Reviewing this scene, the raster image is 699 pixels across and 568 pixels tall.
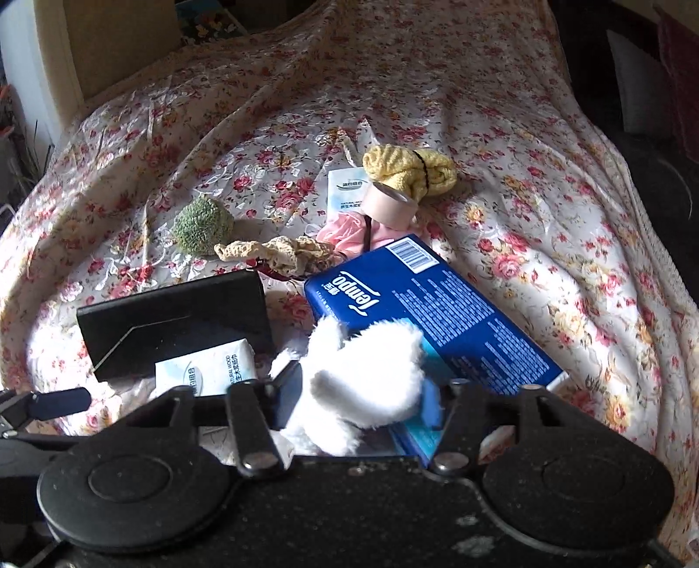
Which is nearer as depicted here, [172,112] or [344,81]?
[172,112]

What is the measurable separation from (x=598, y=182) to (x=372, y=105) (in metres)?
0.38

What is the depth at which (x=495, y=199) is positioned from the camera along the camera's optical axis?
33.0 cm

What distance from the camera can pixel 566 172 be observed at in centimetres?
36.8

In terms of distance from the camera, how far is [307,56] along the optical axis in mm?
530

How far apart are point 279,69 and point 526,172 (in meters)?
0.50

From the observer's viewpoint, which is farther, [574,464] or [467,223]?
[467,223]

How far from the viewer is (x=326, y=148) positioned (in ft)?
1.32

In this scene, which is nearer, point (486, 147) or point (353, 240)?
point (353, 240)

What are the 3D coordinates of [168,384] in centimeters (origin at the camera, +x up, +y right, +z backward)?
(-6.5, -12.8, -18.6)

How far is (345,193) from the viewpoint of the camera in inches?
12.79

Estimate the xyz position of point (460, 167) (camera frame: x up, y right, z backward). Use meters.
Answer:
(0.148, 0.126, -0.372)

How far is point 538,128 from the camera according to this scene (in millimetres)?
465

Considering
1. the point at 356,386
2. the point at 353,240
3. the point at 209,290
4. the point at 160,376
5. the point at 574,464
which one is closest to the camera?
the point at 574,464

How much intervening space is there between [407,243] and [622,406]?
0.20 meters

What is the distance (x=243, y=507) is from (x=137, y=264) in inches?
13.86

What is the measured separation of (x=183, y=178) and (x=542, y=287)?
0.43 meters

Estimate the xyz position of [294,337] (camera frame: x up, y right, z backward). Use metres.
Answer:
(-0.039, -0.050, -0.251)

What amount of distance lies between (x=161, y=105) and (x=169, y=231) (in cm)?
23.5

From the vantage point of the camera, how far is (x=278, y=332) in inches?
10.00

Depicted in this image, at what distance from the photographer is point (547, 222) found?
30.8 cm

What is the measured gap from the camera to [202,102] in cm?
40.9

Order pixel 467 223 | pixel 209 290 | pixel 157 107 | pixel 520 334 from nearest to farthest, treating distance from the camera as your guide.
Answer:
1. pixel 520 334
2. pixel 209 290
3. pixel 467 223
4. pixel 157 107
